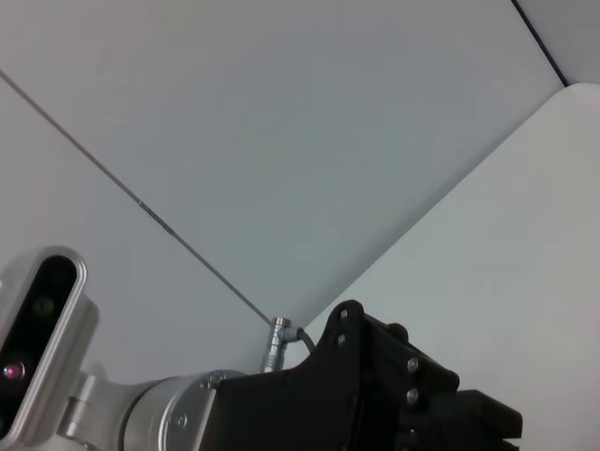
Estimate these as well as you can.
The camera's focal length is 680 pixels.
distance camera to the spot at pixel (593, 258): 53.6 cm
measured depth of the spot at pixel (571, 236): 57.3 cm
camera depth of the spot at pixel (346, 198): 73.1 cm
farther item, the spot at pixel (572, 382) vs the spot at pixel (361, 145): the spot at pixel (361, 145)
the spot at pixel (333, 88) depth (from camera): 68.9 cm
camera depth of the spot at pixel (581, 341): 48.3 cm
